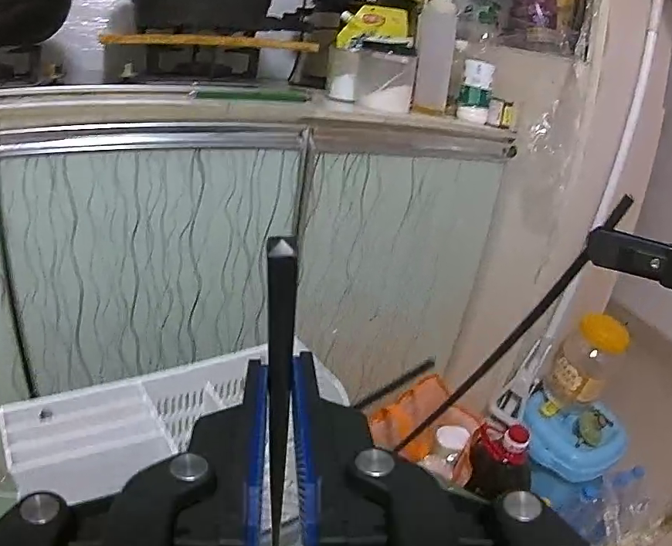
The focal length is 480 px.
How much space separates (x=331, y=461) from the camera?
0.270ft

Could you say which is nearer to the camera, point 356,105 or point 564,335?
point 356,105

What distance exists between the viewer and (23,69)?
71.2 centimetres

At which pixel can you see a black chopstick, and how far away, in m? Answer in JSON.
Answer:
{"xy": [279, 364], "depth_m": 0.112}

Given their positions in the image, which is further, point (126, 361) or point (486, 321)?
point (486, 321)

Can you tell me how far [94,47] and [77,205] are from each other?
0.628m

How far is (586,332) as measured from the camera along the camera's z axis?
89.0 cm

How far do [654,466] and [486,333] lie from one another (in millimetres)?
747

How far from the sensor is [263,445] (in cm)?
8.7

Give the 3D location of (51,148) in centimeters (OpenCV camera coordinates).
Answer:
(-37.1, -16.5, 53.0)

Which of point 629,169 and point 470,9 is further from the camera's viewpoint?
point 470,9

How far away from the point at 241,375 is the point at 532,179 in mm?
710

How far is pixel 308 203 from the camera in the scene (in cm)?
72.9

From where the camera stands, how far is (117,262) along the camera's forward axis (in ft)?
2.118

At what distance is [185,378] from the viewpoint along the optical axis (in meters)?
0.337

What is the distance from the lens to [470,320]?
103.9 centimetres

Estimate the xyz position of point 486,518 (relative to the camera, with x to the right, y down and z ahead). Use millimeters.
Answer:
(27, 42, 71)

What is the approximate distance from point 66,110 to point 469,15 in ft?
2.641
